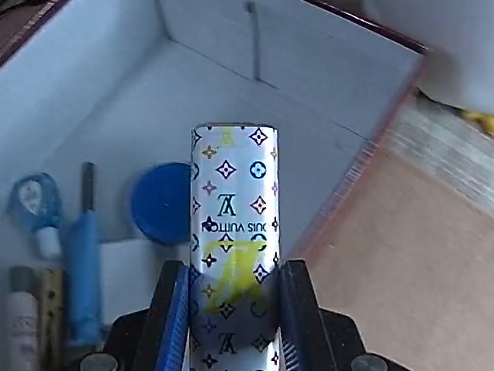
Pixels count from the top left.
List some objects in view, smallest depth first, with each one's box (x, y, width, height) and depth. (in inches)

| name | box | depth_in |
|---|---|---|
| blue screwdriver | [66, 163, 36, 196] | 9.7 |
| blue round lid | [130, 162, 62, 83] | 11.0 |

